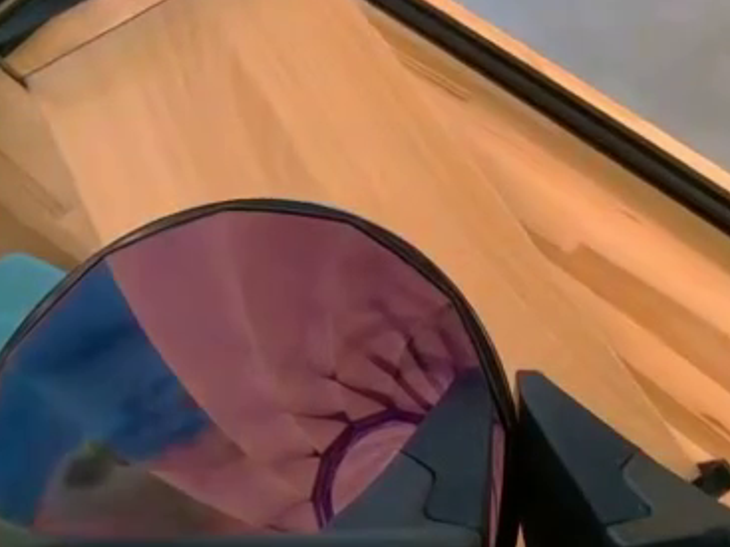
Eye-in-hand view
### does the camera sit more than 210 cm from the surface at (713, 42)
nope

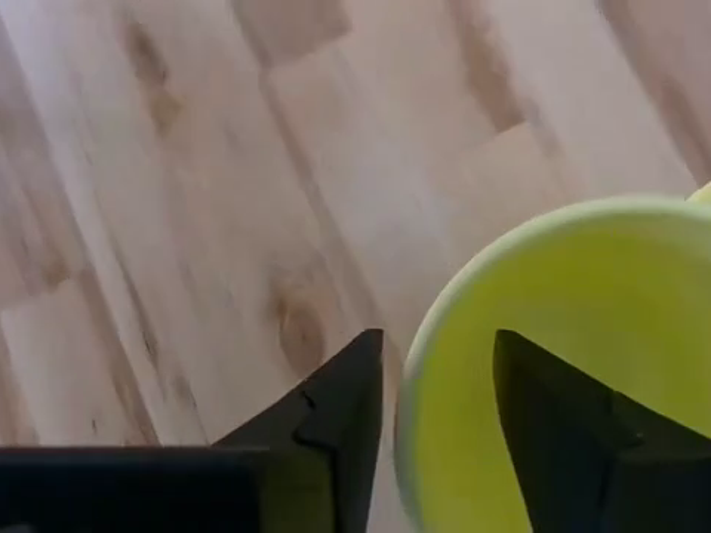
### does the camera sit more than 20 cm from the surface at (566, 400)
nope

